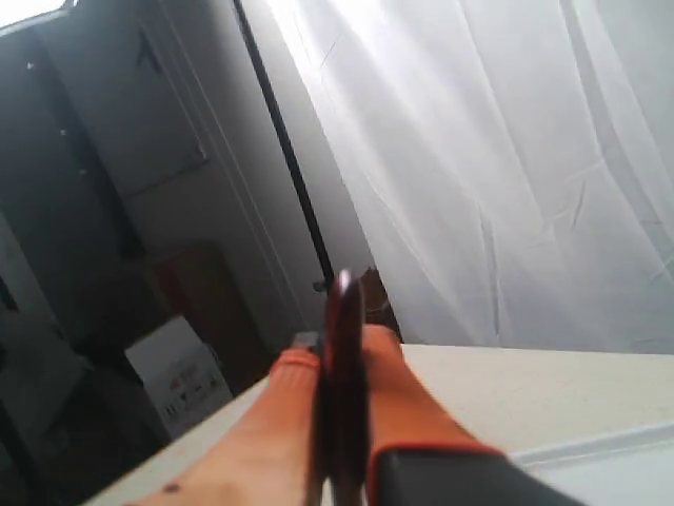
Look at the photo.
Looking through the camera, the spot at pixel 477,198 is about 75.3 cm away.
A straight line from the spot at pixel 477,198 to the spot at pixel 535,226 would be 9.0 cm long.
Comparing how far the spot at pixel 500,390 and the spot at pixel 360,92 are from the camera, the farther is the spot at pixel 360,92.
The direct distance between the spot at pixel 104,54 and the spot at pixel 360,92 works out to 144.4 cm.
Along the optical axis, the spot at pixel 535,226 is offset behind the spot at pixel 628,137 by 10.7 cm.
